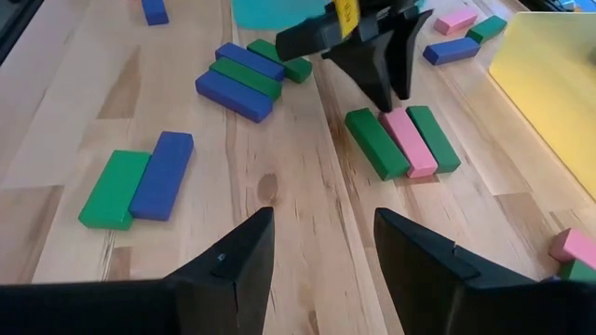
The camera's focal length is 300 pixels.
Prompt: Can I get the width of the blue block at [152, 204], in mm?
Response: 28

